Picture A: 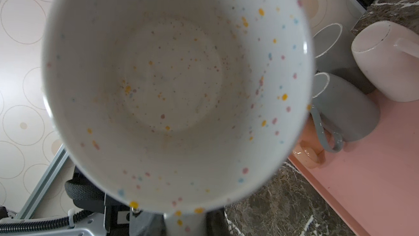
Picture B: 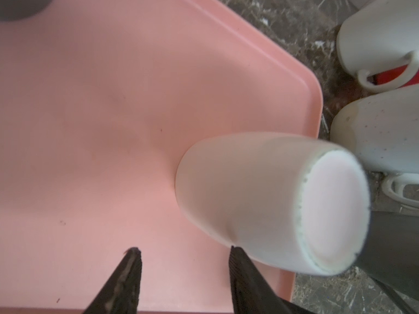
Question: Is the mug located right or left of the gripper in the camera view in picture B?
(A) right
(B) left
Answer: A

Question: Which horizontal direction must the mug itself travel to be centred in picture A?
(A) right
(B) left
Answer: B

